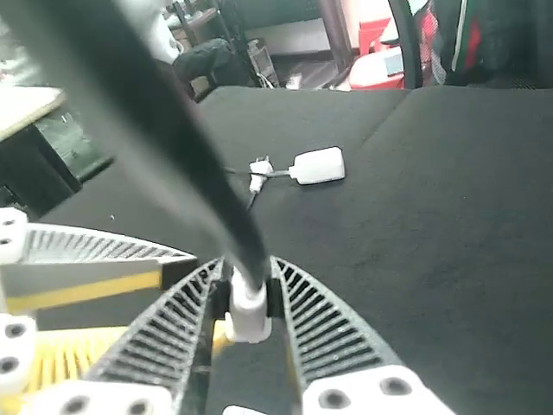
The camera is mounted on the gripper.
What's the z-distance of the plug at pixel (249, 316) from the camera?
0.12 m
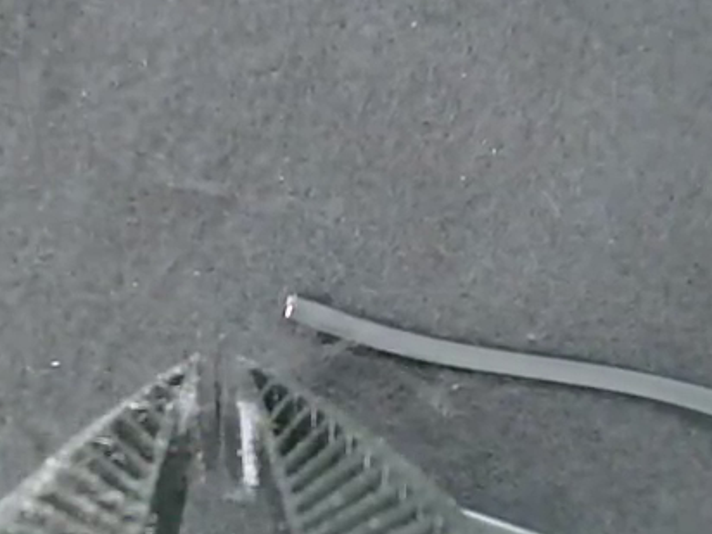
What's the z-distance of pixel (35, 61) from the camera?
0.14 m
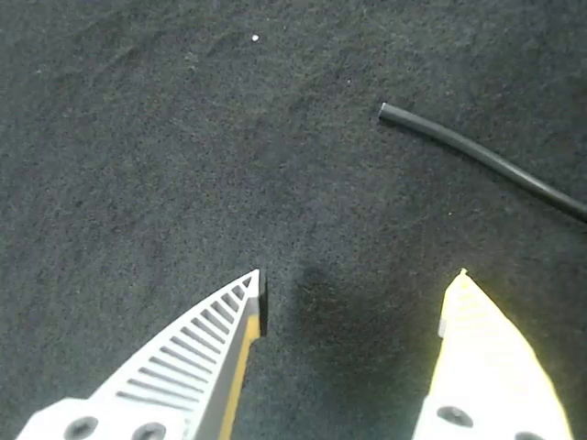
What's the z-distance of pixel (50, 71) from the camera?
0.17 m
